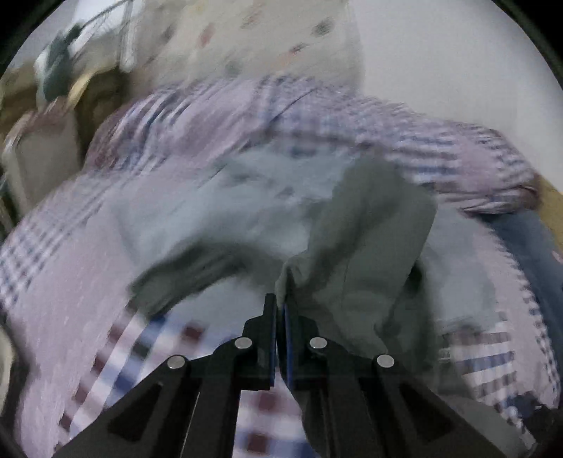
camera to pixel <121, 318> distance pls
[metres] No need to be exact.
0.21 m
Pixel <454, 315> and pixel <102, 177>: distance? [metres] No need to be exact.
0.87 m
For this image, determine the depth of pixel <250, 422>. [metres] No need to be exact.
0.15 m
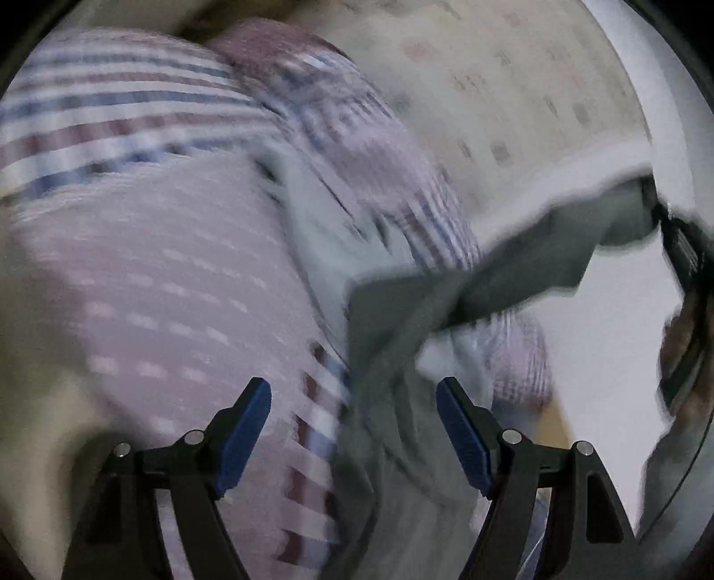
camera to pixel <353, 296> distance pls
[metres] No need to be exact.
0.34 m
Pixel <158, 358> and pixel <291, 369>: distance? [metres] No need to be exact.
0.12 m
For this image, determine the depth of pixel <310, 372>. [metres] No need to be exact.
0.24 m
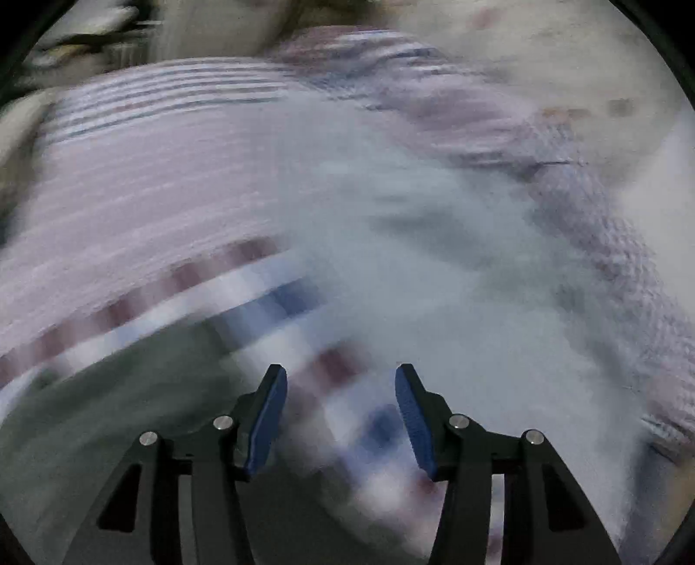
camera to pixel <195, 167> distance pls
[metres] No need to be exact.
0.19 m
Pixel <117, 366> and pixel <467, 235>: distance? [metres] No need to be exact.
0.30 m
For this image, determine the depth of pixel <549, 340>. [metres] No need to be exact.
0.25 m
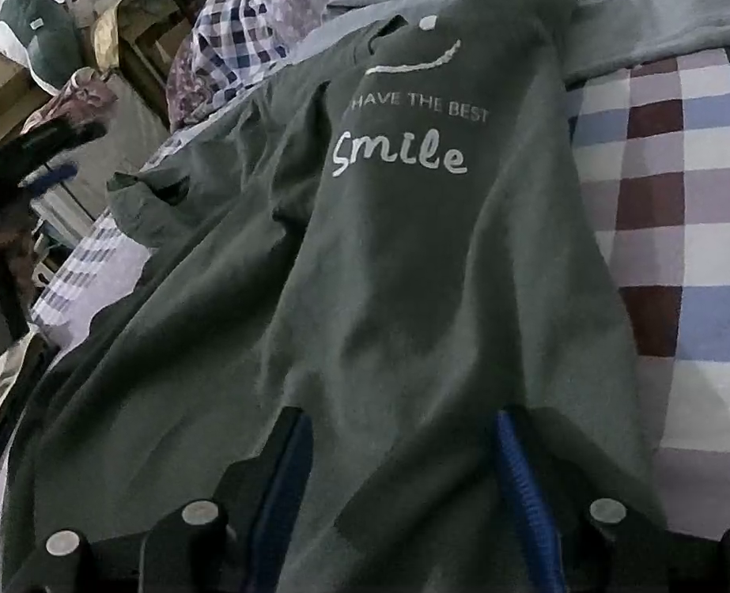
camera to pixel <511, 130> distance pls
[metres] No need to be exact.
0.18 m
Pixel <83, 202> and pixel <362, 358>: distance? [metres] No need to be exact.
1.26 m
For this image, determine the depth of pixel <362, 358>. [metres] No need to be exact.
0.14 m
